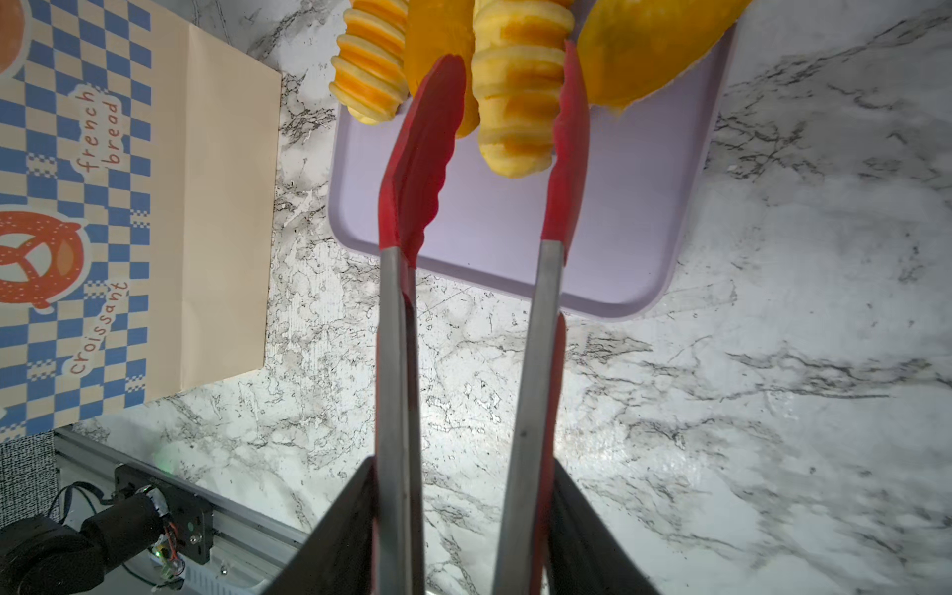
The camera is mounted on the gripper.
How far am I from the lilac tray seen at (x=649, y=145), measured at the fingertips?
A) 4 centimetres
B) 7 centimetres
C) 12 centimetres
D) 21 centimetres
D)
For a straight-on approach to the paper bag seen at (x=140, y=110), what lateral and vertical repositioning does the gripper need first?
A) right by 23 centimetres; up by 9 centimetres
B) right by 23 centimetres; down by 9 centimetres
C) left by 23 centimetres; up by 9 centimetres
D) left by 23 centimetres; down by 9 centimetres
C)
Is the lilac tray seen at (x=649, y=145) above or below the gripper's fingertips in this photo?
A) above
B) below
A)
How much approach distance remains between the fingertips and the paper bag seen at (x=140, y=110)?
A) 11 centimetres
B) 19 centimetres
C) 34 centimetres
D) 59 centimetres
B)
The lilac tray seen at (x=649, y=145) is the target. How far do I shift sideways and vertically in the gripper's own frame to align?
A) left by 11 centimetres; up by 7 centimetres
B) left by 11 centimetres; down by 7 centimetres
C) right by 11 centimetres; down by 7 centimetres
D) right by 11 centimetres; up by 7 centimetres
D)
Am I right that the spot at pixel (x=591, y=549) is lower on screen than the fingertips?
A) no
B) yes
B)
